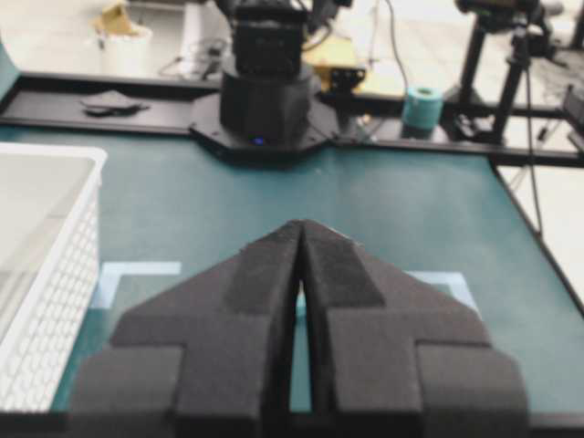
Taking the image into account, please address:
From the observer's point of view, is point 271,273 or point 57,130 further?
point 57,130

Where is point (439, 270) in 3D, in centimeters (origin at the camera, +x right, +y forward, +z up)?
(15.8, 58.1, -5.5)

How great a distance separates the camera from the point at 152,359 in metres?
0.07

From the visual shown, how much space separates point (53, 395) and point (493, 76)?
2.51 metres

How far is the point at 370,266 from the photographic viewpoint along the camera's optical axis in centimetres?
10.8

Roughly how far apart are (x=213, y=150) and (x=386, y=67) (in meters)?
2.17

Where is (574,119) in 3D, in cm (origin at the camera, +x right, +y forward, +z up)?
(43.6, 86.1, 14.3)

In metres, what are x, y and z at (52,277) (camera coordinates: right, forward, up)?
(-0.151, 0.382, -0.041)

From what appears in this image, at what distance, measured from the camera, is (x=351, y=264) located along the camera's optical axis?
11.1 centimetres

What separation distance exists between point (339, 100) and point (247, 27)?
24.5 cm

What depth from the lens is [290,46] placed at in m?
0.70

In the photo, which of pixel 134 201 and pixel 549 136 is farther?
pixel 549 136

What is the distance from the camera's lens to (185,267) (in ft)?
1.81

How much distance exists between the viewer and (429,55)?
3.15 m

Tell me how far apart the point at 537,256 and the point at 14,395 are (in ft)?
1.68

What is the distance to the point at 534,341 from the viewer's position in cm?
50.8

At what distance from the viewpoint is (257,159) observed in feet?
2.40

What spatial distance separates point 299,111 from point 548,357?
42.0cm

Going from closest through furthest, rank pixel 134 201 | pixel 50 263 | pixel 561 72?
1. pixel 50 263
2. pixel 134 201
3. pixel 561 72

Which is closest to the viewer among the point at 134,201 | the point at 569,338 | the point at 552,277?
the point at 569,338

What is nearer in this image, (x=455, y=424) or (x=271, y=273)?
(x=455, y=424)

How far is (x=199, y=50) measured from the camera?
2.65 metres

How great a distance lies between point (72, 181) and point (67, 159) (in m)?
0.02
